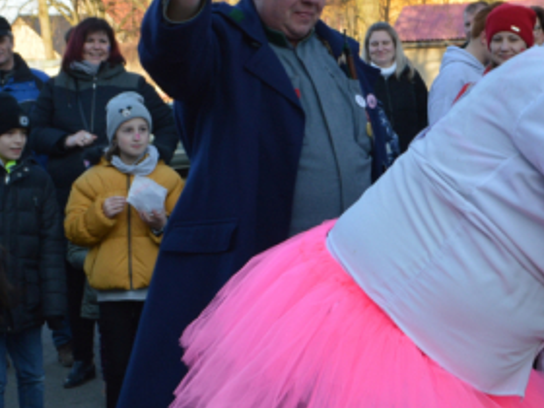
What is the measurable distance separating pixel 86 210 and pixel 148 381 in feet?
9.81

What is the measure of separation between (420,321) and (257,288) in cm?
41

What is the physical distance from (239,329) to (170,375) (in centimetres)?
70

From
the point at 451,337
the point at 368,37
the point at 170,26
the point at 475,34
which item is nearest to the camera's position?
the point at 451,337

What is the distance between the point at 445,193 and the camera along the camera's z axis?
91.5 inches

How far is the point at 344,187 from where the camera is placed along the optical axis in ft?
11.0

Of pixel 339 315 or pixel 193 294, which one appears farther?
pixel 193 294

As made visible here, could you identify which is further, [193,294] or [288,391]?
[193,294]

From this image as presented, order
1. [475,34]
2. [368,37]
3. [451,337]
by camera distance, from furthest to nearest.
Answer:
[368,37]
[475,34]
[451,337]

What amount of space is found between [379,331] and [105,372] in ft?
13.0

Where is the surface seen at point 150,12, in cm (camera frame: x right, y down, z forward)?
(-29, -47, 296)

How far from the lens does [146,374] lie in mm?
3166

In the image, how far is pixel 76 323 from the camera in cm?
768

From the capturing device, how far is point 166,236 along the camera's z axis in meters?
3.20

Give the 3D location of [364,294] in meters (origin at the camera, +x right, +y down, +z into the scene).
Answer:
(0.19, 0.19, 2.42)

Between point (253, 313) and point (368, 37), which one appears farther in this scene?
point (368, 37)

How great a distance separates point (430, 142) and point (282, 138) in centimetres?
84

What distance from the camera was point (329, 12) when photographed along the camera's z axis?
29967 millimetres

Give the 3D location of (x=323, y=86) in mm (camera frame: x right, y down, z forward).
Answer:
(153, -340, 3421)

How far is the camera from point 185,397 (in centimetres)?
257

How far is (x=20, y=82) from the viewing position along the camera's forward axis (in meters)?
8.81

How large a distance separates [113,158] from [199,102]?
3.07m

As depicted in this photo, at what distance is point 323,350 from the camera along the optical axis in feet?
7.77
